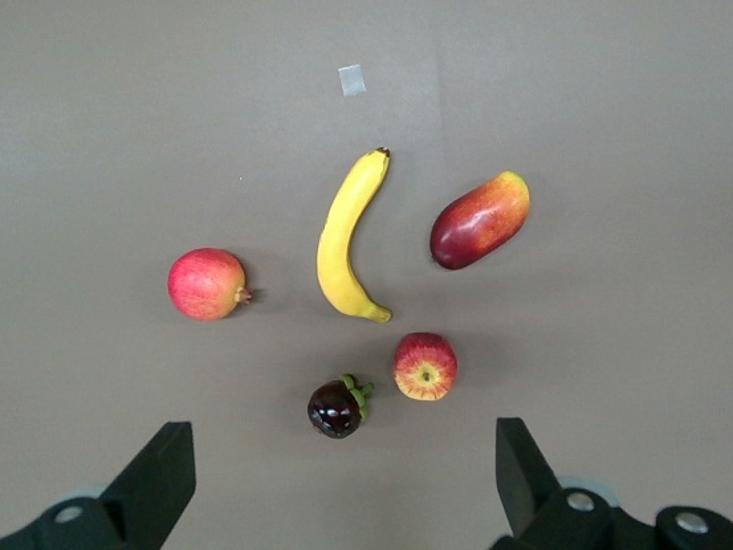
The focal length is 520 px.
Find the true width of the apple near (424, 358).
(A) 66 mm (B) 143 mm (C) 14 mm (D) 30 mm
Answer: (A)
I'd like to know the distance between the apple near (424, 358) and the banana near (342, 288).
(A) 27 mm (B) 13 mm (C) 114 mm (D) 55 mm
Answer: (C)
